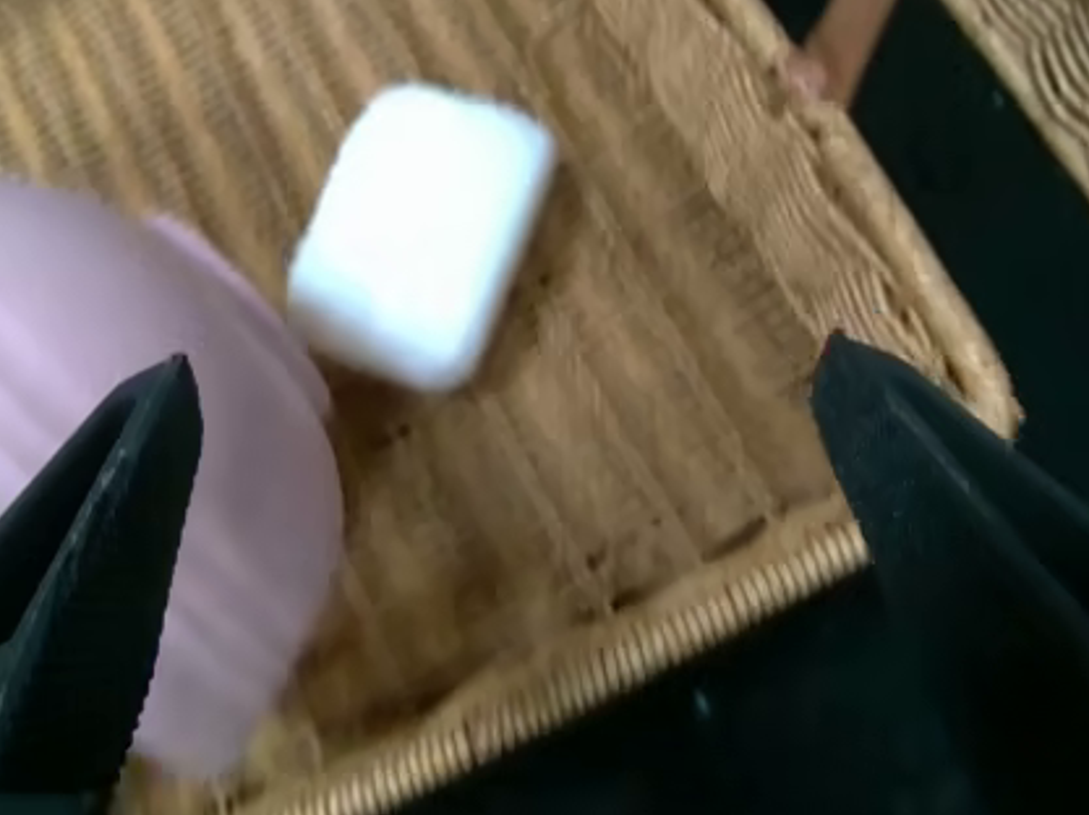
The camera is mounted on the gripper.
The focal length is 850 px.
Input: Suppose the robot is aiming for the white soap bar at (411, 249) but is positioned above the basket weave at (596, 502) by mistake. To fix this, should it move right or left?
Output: left
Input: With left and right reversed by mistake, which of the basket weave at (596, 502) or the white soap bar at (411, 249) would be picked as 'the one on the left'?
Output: the basket weave
